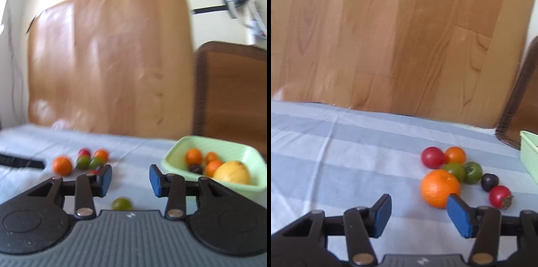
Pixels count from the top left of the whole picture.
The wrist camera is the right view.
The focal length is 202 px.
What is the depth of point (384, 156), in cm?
26.0
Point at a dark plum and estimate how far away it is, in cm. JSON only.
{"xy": [489, 182], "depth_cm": 23.8}
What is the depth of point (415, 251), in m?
0.149
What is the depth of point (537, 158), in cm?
30.2
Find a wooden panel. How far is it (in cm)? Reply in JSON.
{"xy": [369, 38], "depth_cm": 34.9}
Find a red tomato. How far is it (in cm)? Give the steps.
Location: (433, 157)
Endpoints: (423, 165), (441, 150)
Apparent size = sqrt((441 - 423)^2 + (165 - 150)^2) = 23 px
True size ≈ 3.0 cm
Distance from the camera = focal length * true size / apparent size = 202 * 3.0 / 23 = 26.3 cm
